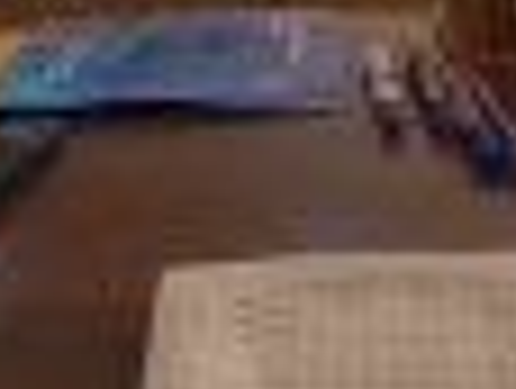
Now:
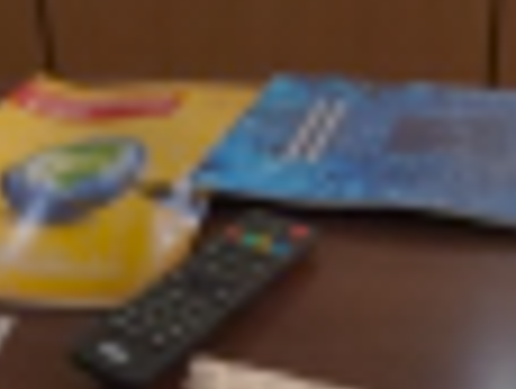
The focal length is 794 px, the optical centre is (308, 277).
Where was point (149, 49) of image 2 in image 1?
out of view
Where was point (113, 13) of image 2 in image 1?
out of view
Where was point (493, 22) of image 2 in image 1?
out of view
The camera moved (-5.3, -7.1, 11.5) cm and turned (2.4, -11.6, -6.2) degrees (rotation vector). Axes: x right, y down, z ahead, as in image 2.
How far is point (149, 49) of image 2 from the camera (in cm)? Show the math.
Same point in image 1: out of view, so can't triangulate
Depth by eye ≈ 250.1 cm
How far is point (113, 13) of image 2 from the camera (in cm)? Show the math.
Same point in image 1: out of view, so can't triangulate
Depth by eye ≈ 247.6 cm
